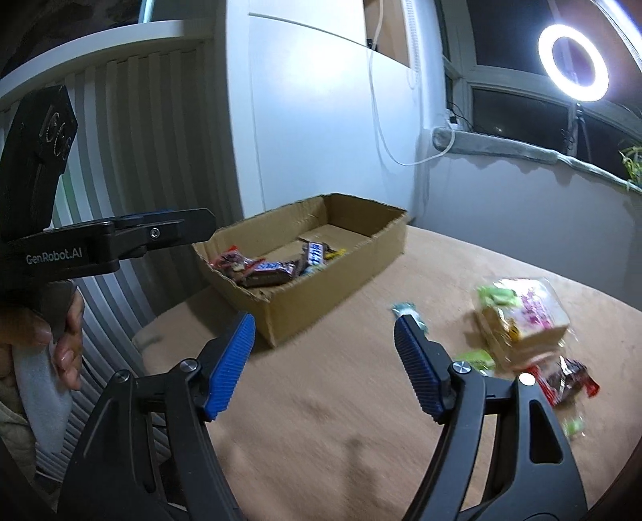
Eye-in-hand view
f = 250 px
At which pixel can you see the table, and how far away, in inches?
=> (341, 401), 6.4 inches
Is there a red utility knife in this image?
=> no
